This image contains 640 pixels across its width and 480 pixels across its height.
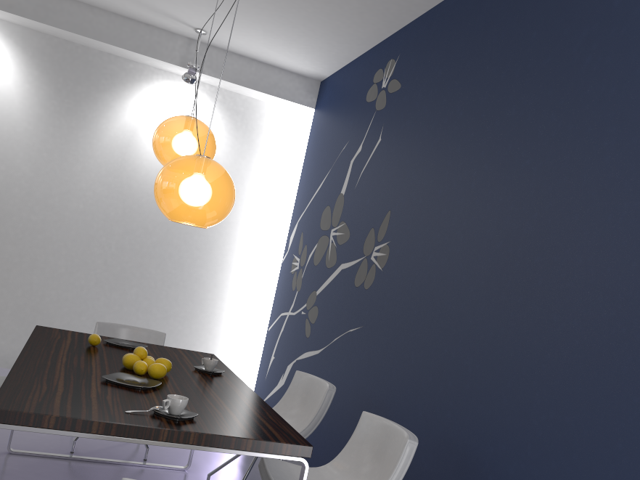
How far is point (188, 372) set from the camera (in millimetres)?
3428

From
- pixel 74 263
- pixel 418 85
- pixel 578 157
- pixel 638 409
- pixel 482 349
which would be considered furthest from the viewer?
pixel 74 263

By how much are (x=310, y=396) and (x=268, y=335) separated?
2.56 meters

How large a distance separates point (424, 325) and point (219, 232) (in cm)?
353

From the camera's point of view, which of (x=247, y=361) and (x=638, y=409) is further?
(x=247, y=361)

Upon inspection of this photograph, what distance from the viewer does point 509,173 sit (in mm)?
3305

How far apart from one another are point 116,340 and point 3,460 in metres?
0.92

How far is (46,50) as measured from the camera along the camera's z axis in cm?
623

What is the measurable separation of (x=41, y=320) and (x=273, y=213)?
2.55 m

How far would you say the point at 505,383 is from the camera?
296 centimetres

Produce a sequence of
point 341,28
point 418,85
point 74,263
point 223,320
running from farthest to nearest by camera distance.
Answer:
point 223,320, point 74,263, point 341,28, point 418,85

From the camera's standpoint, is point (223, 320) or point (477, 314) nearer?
point (477, 314)

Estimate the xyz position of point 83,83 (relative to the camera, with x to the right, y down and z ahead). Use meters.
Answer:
(-2.31, -1.53, 6.35)

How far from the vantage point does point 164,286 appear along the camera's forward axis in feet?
21.7

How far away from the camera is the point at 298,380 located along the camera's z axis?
13.9 feet

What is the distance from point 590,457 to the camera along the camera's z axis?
2409 millimetres

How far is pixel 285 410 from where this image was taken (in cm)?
415

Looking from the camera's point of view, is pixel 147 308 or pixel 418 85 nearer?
pixel 418 85

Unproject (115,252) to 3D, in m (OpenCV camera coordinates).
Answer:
(-2.04, 0.12, 6.45)

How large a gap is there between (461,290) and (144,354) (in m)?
1.69

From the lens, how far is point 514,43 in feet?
11.6

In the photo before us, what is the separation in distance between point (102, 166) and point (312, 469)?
429 cm

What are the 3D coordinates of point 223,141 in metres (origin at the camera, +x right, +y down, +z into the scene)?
(-1.01, -1.04, 6.82)
